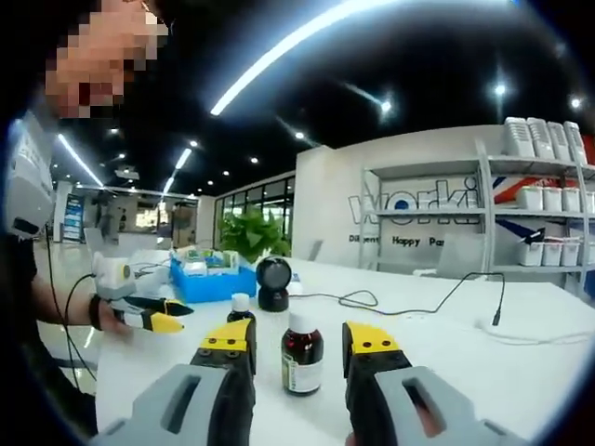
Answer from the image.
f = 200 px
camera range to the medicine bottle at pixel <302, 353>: 18 centimeters
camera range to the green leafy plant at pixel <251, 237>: 79 centimeters
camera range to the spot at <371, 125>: 273 centimeters
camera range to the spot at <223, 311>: 42 centimeters
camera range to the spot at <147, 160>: 383 centimeters
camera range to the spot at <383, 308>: 48 centimeters
